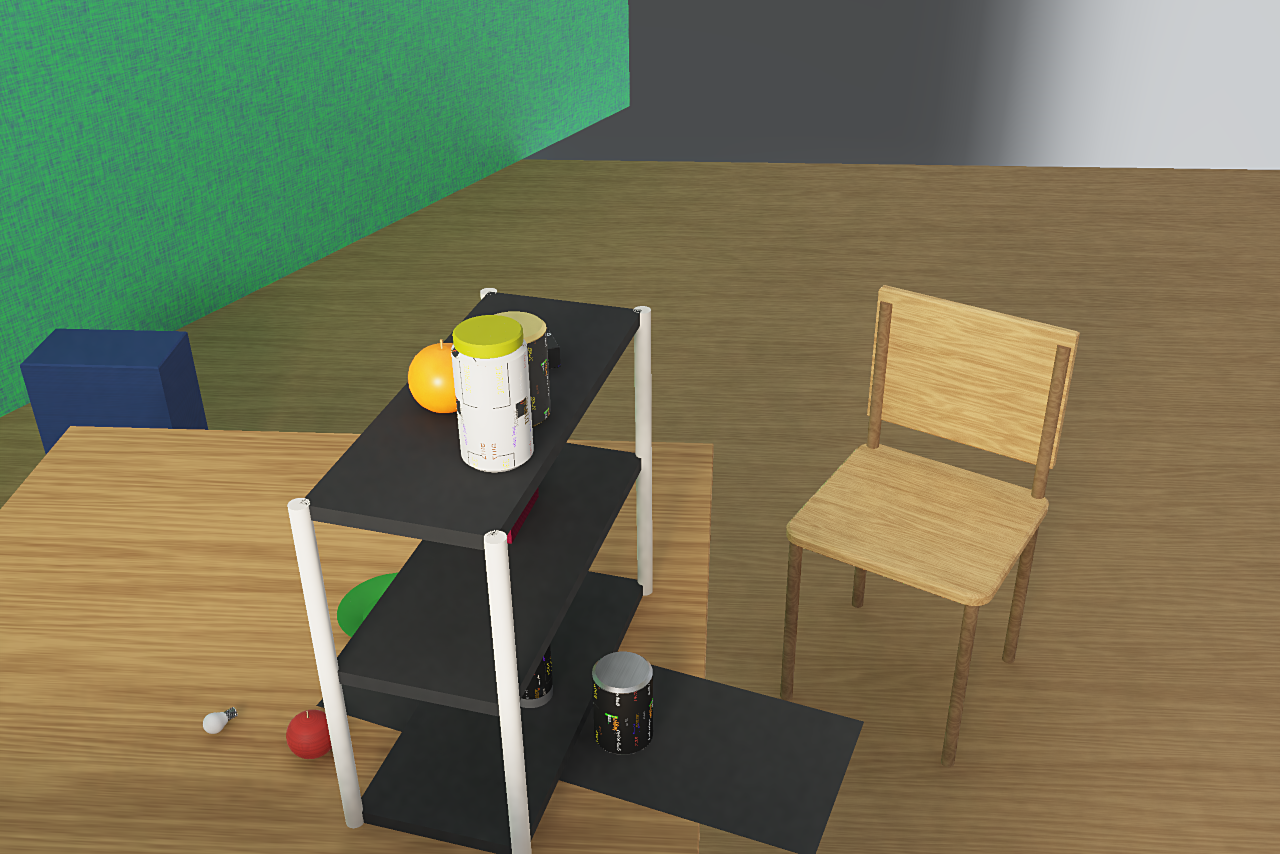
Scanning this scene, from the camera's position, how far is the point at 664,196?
5.508m

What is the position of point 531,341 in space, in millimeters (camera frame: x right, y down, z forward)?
(-113, -89, 1361)

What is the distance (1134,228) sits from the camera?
16.948 ft

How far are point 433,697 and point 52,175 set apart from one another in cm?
316.1

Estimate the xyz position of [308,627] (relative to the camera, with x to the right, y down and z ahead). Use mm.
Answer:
(-465, 281, 1833)

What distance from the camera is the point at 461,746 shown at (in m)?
1.610

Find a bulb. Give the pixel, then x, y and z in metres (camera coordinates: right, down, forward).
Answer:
[218,720], at (-0.531, 0.370, 1.647)

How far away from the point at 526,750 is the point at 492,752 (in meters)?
0.042

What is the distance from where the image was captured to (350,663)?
4.656 ft

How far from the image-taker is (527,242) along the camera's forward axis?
511.1 centimetres

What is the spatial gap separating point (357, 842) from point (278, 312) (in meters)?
3.362

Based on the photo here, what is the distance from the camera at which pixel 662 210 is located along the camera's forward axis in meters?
5.376

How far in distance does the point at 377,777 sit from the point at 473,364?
585 mm

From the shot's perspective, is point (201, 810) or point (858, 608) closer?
point (201, 810)

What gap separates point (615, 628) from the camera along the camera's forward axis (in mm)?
1797

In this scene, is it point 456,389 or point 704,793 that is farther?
point 704,793

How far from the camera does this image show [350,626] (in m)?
1.815

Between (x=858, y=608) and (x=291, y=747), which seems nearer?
(x=291, y=747)
